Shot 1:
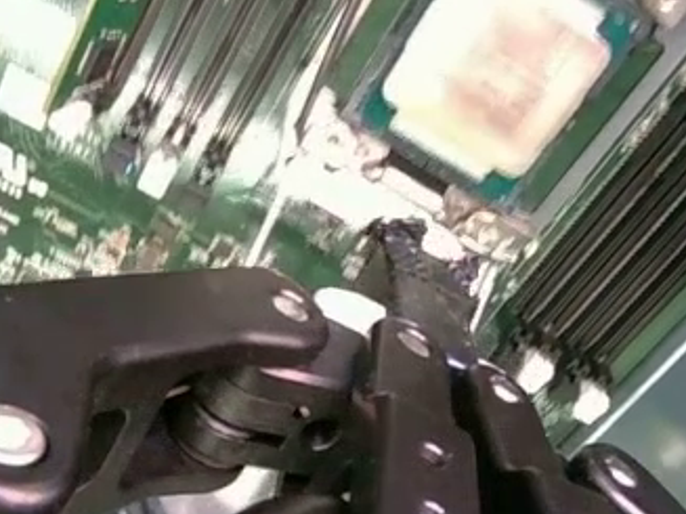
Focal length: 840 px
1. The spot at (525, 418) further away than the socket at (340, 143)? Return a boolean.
false
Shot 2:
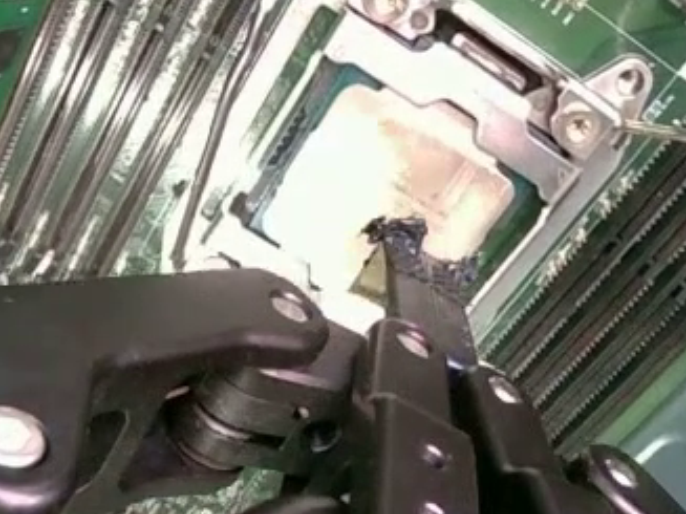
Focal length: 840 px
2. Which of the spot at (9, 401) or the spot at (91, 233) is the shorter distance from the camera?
the spot at (9, 401)
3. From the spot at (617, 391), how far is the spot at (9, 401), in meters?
about 0.166 m
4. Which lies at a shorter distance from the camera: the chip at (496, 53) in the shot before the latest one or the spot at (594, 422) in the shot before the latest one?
the chip at (496, 53) in the shot before the latest one
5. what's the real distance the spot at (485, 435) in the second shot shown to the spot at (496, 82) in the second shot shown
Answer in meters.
about 0.082 m
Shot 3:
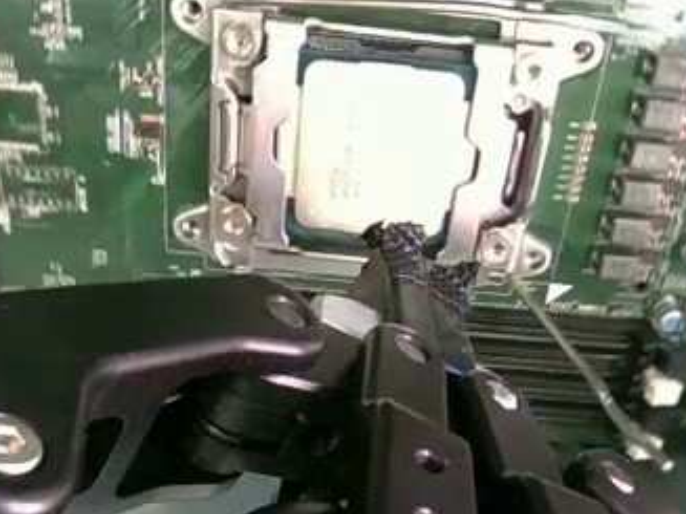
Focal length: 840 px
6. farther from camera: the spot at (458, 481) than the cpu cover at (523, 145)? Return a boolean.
false
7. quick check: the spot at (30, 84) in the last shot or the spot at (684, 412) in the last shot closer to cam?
the spot at (30, 84) in the last shot
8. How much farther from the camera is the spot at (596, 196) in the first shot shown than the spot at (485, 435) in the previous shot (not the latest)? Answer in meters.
0.112 m
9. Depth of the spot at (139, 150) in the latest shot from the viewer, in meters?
about 0.218 m
